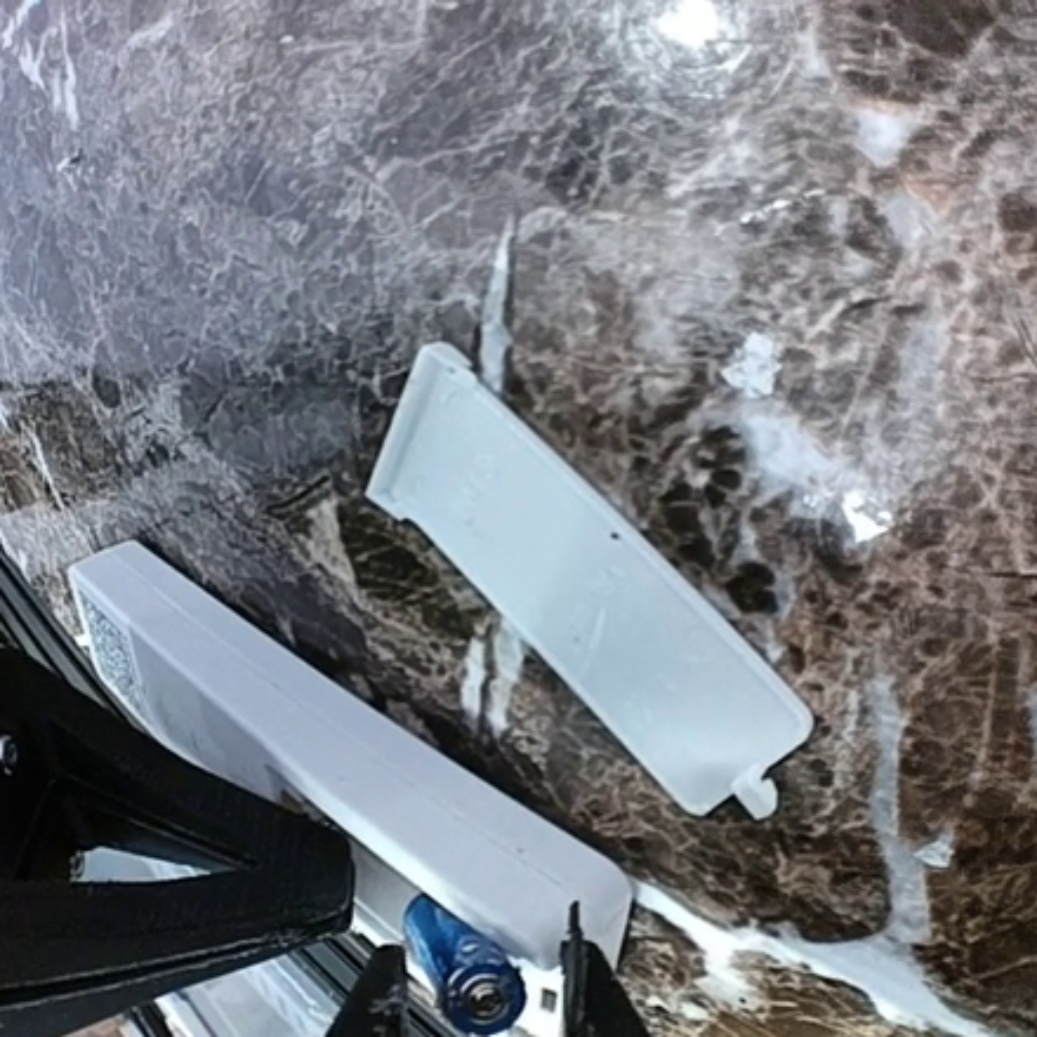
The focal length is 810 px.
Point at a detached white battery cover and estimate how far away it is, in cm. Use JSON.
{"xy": [649, 654], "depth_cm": 9.0}
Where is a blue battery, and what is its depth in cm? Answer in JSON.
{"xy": [474, 979], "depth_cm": 9.1}
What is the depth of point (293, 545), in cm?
13.7
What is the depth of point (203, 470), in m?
0.150
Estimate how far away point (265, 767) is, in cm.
13.0
